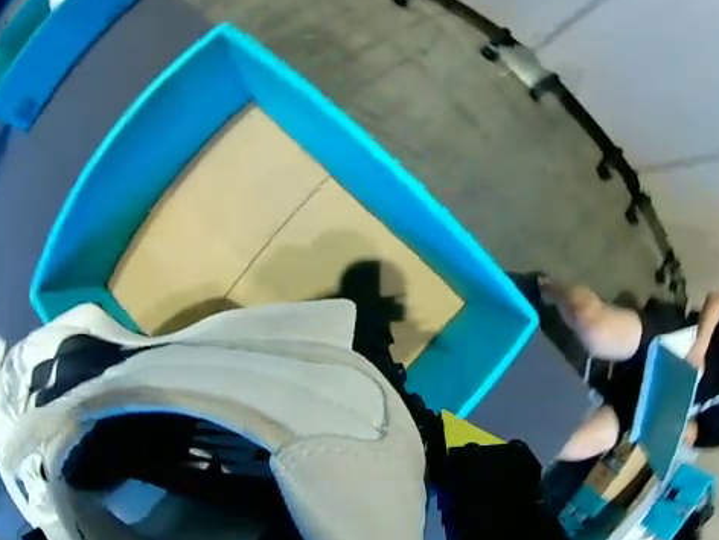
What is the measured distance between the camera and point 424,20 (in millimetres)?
1141

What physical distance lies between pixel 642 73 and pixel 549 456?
137.7 cm

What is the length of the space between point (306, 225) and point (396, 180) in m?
0.148

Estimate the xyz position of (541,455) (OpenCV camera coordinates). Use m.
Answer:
(0.278, 0.294, 0.384)

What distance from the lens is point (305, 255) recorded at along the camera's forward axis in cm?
34.2

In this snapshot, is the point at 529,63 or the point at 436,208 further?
the point at 529,63

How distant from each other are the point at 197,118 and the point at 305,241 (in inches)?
7.21

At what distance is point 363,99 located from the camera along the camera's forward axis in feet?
3.708

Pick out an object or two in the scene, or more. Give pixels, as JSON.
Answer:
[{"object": "white shoe", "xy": [258, 408]}]

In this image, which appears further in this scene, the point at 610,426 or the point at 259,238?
the point at 610,426

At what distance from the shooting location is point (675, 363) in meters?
0.475

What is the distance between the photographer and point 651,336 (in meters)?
0.608

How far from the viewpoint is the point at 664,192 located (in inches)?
41.36

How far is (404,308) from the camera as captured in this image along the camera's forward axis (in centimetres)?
35.3

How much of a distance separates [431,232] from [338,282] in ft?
0.429

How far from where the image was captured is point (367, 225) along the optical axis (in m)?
0.347

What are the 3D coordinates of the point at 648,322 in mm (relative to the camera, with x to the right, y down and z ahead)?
(808, 136, 624)
